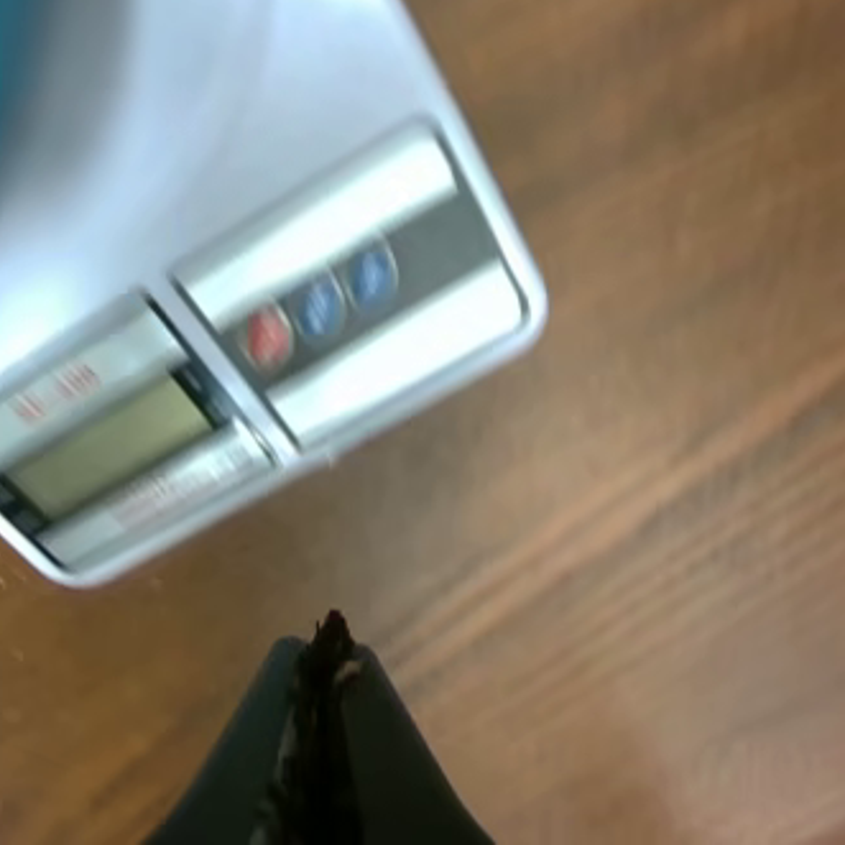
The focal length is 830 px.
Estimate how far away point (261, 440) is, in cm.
21.1
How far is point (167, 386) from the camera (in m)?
0.20
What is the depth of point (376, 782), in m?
0.06
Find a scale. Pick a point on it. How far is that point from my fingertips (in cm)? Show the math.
Where the fingertips would meet: at (323, 681), depth ≈ 9.5 cm
Scale: at (231, 279), depth ≈ 19.0 cm
Ahead = object depth − fingertip depth = 19.0 − 9.5 = 9.5 cm
Right of the fingertips ≈ -2.2 cm
Down from the fingertips ≈ -5.8 cm
Distance = √(ahead² + right² + down²) = √(9.5² + (-2.2)² + (-5.8)²) = 11.3 cm
